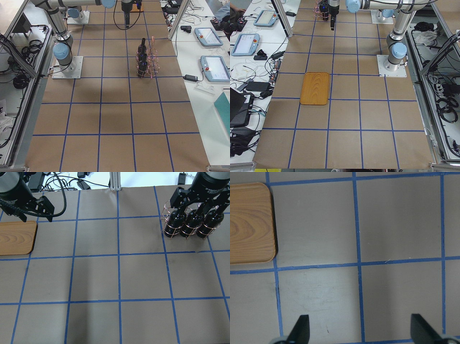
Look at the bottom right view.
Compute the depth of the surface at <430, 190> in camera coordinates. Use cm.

approximately 46.2cm

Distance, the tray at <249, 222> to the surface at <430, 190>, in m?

approximately 0.513m

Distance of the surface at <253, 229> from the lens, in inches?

approximately 18.4in

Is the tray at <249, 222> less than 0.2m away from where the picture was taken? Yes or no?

no

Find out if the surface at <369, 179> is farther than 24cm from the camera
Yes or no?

yes

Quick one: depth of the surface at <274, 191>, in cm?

approximately 46.3cm

